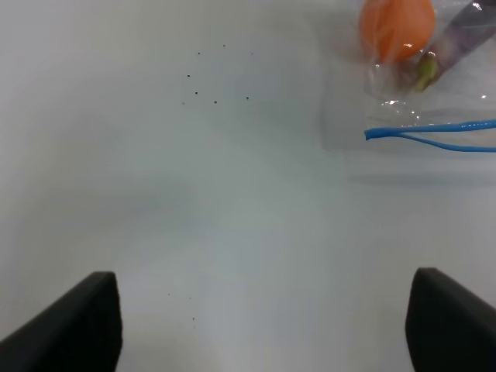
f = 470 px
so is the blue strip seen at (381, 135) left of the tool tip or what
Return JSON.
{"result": false}
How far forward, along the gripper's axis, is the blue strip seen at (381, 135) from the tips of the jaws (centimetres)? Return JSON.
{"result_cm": 38}
